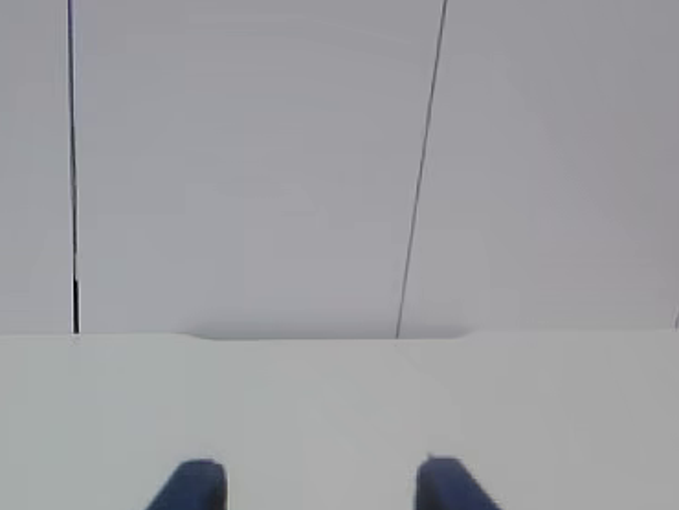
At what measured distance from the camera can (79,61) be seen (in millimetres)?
861

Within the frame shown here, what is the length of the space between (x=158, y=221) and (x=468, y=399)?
0.375m

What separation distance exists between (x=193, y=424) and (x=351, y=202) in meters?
0.299

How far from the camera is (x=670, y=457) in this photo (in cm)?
87.4

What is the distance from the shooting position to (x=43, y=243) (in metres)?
0.928

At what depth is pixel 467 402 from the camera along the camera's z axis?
3.065 feet

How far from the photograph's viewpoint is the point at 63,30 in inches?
33.31

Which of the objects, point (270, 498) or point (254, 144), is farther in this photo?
point (254, 144)

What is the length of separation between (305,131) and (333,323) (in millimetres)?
235

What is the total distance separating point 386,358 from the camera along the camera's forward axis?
1.010 meters

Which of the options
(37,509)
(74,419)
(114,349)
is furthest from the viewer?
(114,349)

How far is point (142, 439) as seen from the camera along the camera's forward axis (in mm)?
809

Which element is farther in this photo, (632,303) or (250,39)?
(632,303)

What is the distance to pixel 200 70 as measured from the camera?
2.913 ft

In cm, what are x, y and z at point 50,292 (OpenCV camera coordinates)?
(-30.9, 4.0, 95.4)

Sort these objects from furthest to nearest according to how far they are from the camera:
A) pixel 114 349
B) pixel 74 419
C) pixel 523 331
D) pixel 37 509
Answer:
pixel 523 331 > pixel 114 349 > pixel 74 419 > pixel 37 509

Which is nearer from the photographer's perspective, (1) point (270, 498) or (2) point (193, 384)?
(1) point (270, 498)

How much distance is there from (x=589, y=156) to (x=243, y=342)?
43.8cm

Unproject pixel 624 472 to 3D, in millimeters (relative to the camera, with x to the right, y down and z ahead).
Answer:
(263, 201, 842)

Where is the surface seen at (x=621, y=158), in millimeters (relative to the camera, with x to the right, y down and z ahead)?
(314, -107, 1031)

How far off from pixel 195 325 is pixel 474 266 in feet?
1.075

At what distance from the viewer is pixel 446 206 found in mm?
1010

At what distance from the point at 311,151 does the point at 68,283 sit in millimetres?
294
